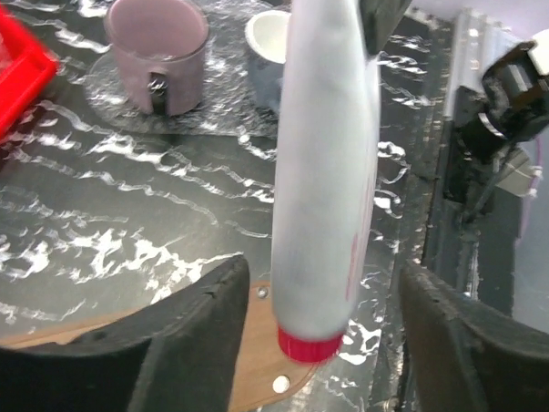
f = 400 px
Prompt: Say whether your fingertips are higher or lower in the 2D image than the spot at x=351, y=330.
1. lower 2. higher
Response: 2

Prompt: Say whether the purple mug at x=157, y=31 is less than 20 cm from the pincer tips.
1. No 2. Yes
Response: 1

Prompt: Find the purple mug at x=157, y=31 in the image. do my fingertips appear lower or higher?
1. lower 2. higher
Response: 1

